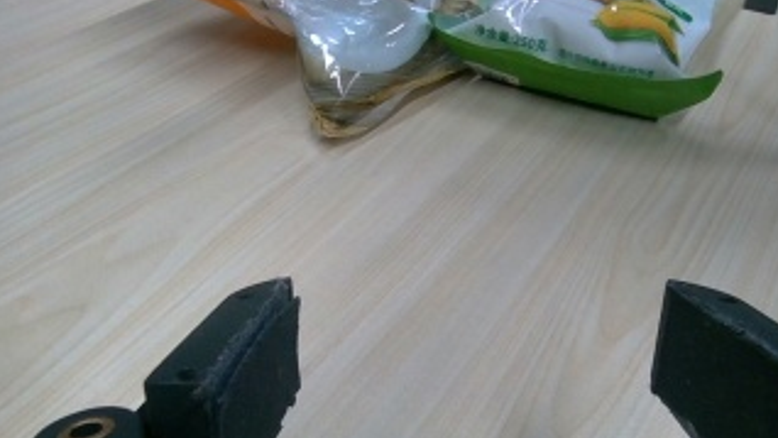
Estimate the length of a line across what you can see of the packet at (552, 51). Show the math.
True span: about 12.1 cm
Edges: (453, 51), (693, 51)
Span in pixels = 693 - 453 = 240 px
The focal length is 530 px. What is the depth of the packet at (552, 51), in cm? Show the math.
Depth = focal length * true span / span in pixels = 530 * 12.1 / 240 = 26.7 cm
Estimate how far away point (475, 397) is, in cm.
17.7
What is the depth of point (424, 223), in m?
0.228
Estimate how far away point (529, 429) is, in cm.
17.1
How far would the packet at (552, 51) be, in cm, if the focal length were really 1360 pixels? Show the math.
Depth = focal length * true span / span in pixels = 1360 * 12.1 / 240 = 68.6 cm
